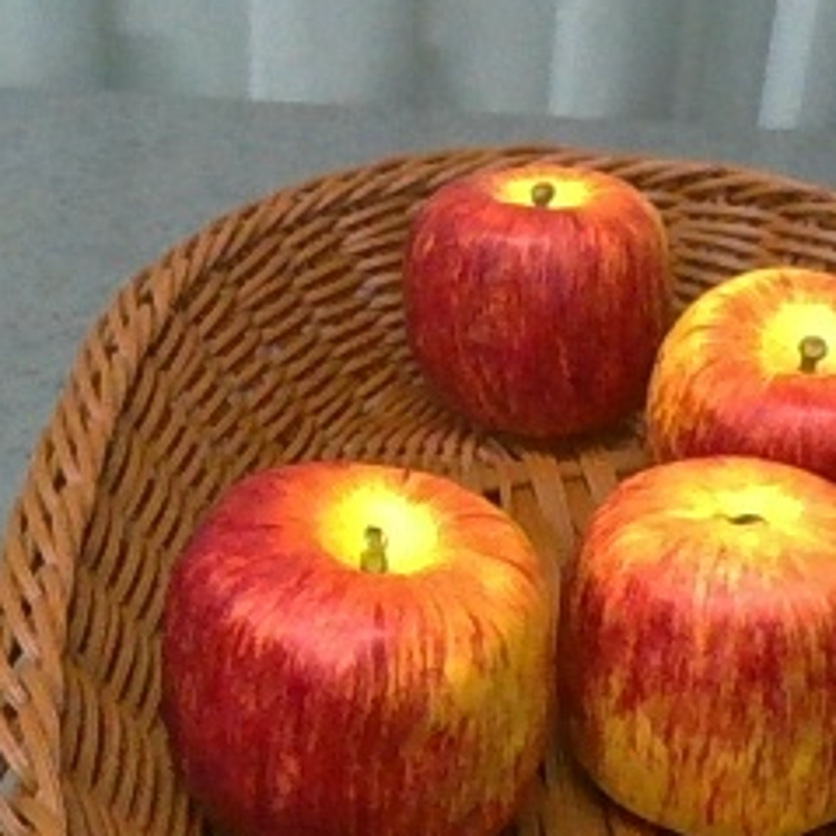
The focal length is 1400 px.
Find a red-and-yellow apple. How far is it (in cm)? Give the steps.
Pixel: (533, 260)
Edges: (536, 166), (536, 435)
Size in the image = 435 - 166 = 269 px
Actual size ~ 7.0 cm
Distance from the camera = focal length * actual size / size in the image = 1400 * 7.0 / 269 = 36.4 cm
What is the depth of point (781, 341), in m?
0.31
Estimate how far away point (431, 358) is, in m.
0.36
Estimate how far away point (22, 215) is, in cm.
53.5
